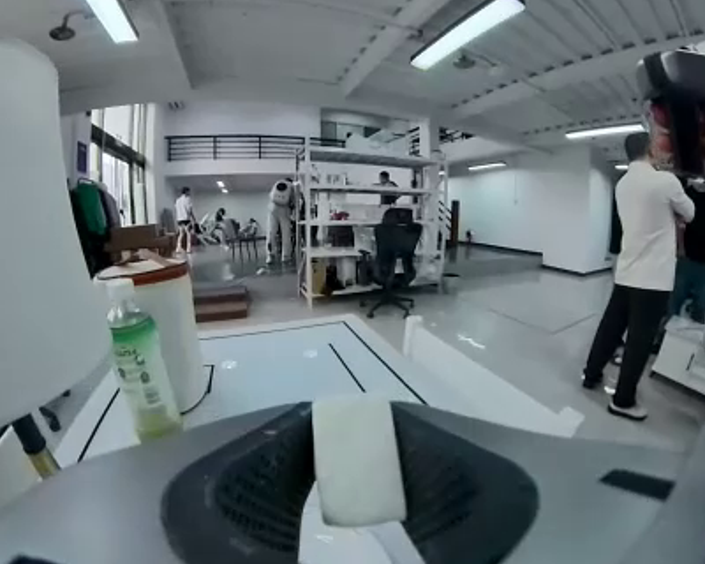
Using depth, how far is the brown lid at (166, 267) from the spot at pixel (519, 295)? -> around 450 centimetres
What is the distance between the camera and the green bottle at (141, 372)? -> around 24 centimetres
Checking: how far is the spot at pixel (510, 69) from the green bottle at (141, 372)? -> around 405 centimetres
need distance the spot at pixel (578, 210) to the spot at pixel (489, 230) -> around 220 centimetres
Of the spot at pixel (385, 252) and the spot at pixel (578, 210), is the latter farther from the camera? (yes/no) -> yes
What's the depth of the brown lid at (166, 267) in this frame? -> around 30 centimetres
